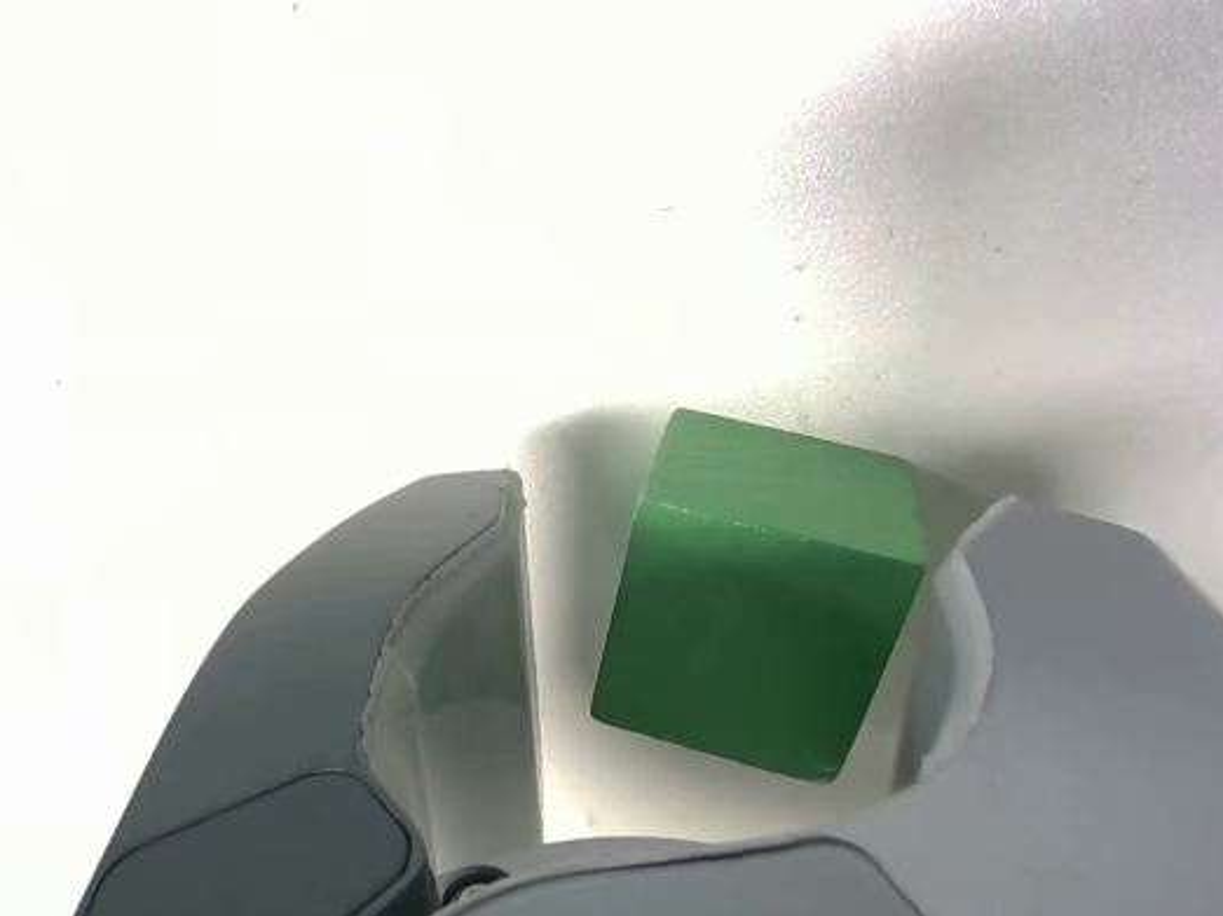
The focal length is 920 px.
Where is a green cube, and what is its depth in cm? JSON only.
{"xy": [776, 549], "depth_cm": 12.4}
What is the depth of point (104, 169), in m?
0.167
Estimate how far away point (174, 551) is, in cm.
20.6
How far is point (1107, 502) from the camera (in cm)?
14.5
